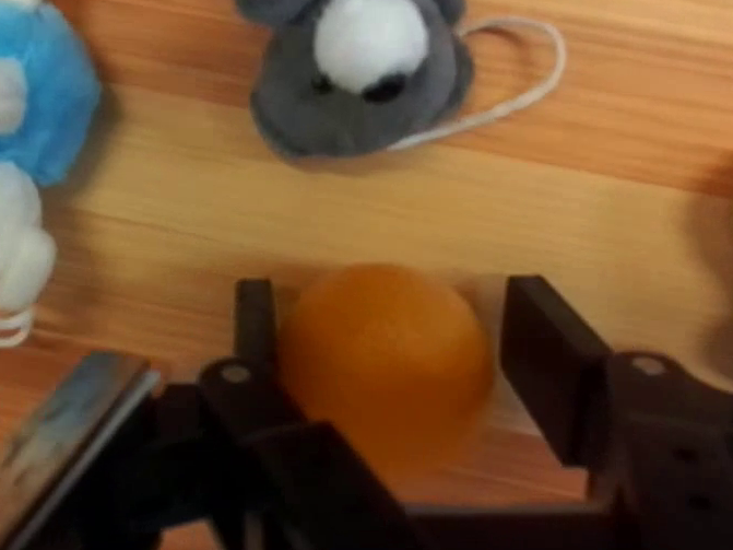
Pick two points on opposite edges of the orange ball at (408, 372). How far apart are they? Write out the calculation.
Actual span ≈ 4.3 cm
Opposite edges: (303, 287), (477, 427)
Span in the image = √((477 - 303)² + (427 - 287)²) = 223 px
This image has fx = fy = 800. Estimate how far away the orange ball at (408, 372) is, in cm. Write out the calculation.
Depth = focal length × actual span / span in the image = 800 × 4.3 / 223 = 15.4 cm
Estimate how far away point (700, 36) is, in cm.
17.0
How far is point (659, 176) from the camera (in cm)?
17.6
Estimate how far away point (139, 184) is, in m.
0.187
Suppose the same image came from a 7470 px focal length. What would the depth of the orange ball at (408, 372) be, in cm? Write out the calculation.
Depth = focal length × actual span / span in the image = 7470 × 4.3 / 223 = 144.0 cm
